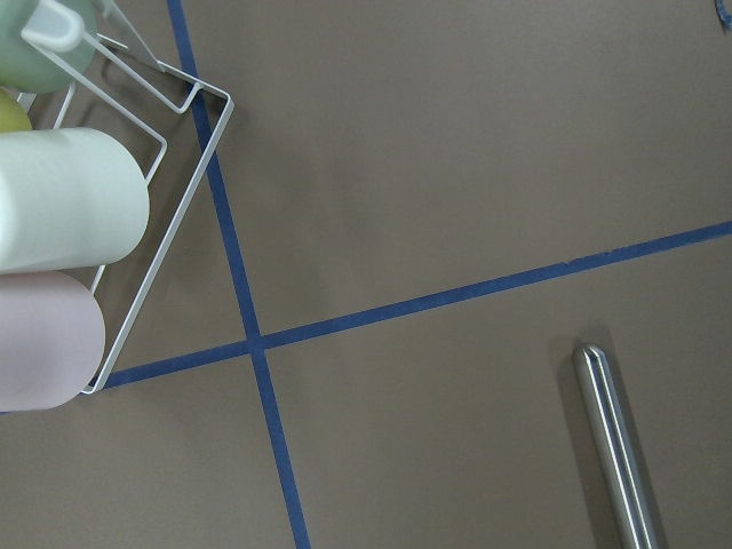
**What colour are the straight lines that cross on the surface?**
The crossing lines are blue.

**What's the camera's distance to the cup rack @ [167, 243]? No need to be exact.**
37cm

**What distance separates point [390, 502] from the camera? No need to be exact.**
37cm

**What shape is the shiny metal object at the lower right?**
It is long and thin, like a rod, with a rounded end.

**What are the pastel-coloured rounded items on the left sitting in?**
Rack

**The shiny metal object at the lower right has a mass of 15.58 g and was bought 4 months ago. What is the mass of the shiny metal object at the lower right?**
Its mass is 15.58 g.

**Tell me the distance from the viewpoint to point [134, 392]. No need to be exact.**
37cm

